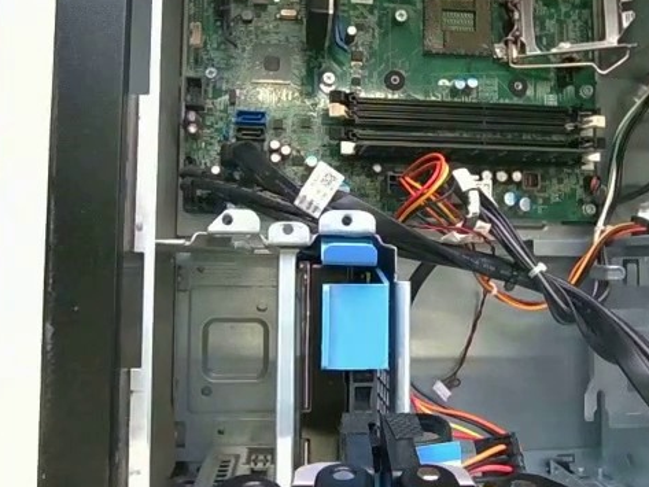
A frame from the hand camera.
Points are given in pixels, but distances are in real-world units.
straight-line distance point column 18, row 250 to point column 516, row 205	29.1 cm
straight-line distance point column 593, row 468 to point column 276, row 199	25.2 cm
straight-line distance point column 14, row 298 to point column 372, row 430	25.4 cm
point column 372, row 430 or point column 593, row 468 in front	point column 372, row 430
